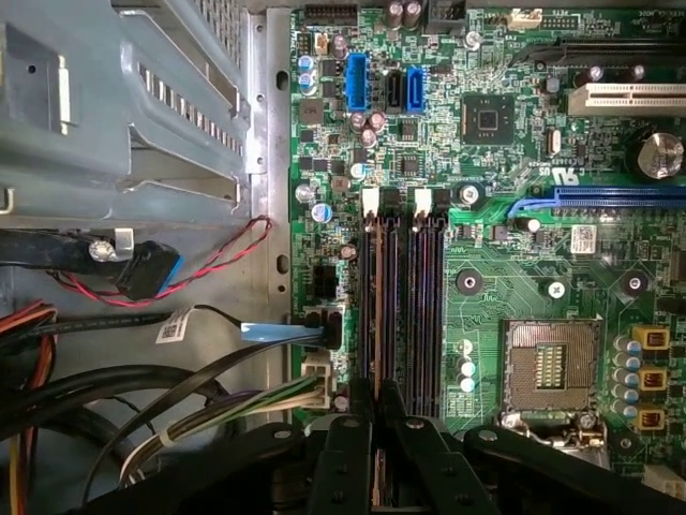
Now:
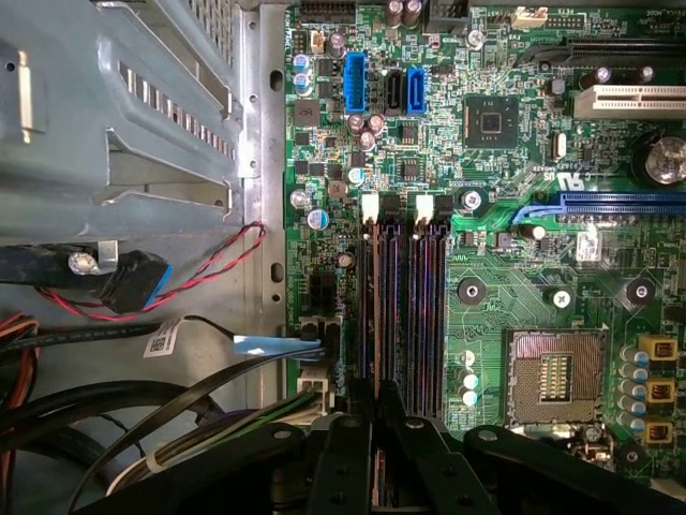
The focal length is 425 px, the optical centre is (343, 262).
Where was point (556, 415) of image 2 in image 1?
[552, 403]
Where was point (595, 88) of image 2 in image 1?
[587, 86]
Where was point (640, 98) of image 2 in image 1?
[631, 95]
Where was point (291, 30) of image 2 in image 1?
[296, 32]
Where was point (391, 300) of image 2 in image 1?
[391, 290]
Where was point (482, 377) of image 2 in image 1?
[480, 365]
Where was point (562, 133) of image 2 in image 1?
[556, 130]
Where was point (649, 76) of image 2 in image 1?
[640, 74]
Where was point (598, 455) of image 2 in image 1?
[592, 441]
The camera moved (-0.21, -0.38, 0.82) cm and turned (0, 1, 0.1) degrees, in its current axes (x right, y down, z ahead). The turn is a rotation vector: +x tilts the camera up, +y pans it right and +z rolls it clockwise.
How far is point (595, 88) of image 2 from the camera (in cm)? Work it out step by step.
In image 1: (587, 86)
Lens distortion: small
With the camera's turn undone = (587, 86) rotated by (0, -1, -0.1) degrees = (577, 87)
Shift in x = 577 − 595 = -18 px
Pixels from centre = 577 − 343 = 234 px
Depth = (focal length × move right − pixels from centre × move ahead) ÷ shift = (425 × (-0.21) − 234 × 0.82) ÷ (-18) = (-89.25 − 191.88) ÷ (-18) = -281.13 ÷ (-18) = 15.6 cm
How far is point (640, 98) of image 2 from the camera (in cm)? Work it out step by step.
In image 1: (631, 95)
Lens distortion: small
With the camera's turn undone = (631, 95) rotated by (0, -1, -0.1) degrees = (620, 96)
Shift in x = 620 − 640 = -20 px
Pixels from centre = 620 − 343 = 277 px
Depth = (focal length × move right − pixels from centre × move ahead) ÷ shift = (425 × (-0.21) − 277 × 0.82) ÷ (-20) = (-89.25 − 227.14) ÷ (-20) = -316.39 ÷ (-20) = 15.8 cm
